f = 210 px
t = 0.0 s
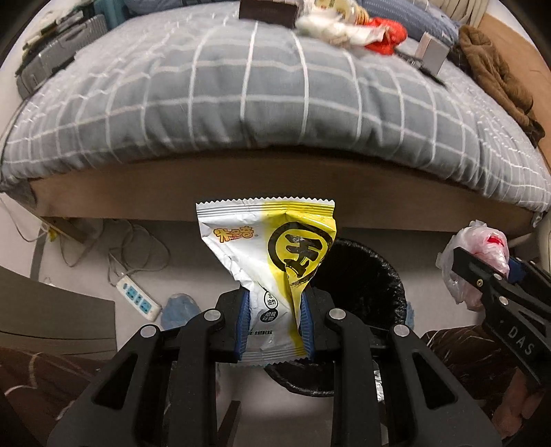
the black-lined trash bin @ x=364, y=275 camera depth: 15.5 in
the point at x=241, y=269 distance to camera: 4.2 in
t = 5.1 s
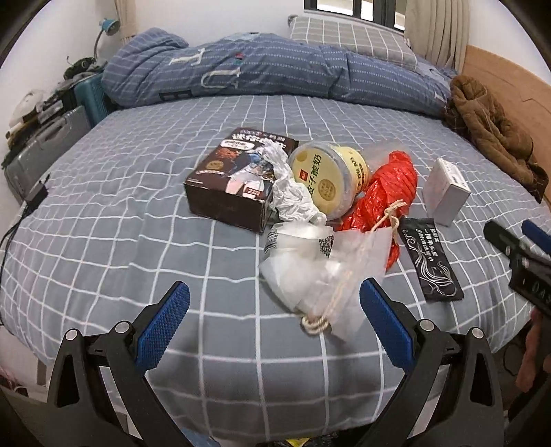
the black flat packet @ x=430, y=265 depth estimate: 7.1 in
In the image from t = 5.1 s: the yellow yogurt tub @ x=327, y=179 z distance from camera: 8.1 in
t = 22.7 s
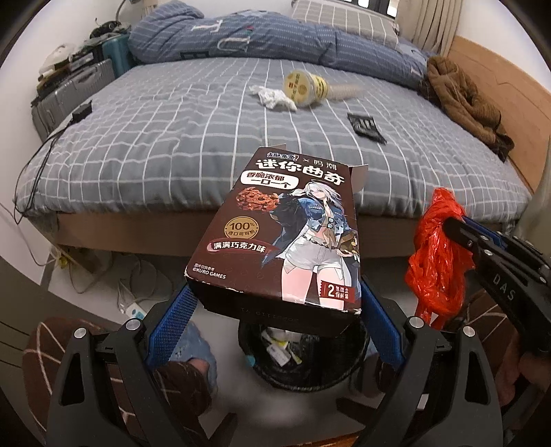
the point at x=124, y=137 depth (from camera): 11.4 in
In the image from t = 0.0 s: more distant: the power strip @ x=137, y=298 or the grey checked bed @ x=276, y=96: the power strip
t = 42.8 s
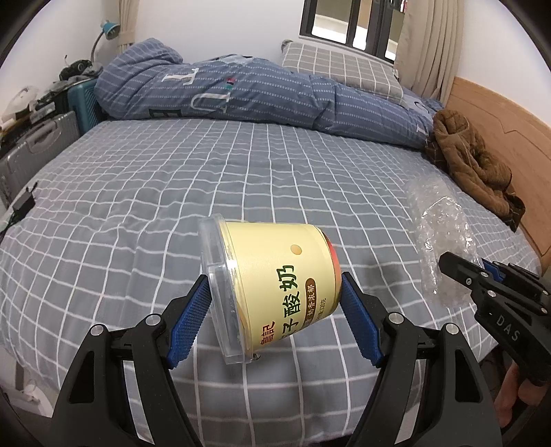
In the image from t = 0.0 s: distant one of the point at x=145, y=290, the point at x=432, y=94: the point at x=145, y=290
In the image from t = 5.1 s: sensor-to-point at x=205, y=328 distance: 5.8 in
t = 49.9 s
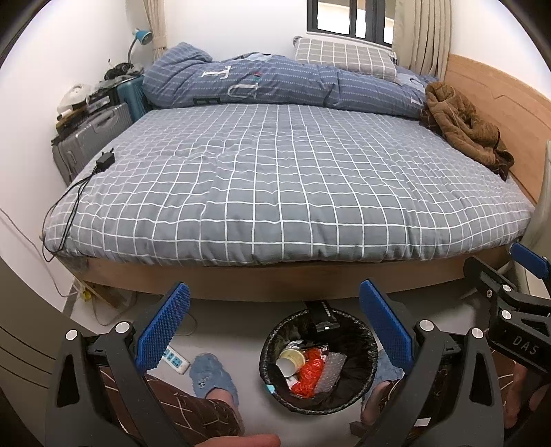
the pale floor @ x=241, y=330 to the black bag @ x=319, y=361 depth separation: 7.4 in
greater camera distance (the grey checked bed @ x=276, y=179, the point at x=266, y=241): the grey checked bed @ x=276, y=179
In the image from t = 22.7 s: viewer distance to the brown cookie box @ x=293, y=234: 4.7 in
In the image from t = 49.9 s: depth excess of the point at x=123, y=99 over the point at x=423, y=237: 18.1 in
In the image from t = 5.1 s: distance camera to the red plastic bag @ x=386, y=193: 7.9 in
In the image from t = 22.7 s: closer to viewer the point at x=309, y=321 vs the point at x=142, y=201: the point at x=309, y=321
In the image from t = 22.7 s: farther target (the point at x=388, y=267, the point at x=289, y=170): the point at x=388, y=267
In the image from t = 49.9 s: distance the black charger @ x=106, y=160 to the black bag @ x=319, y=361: 35.8 in
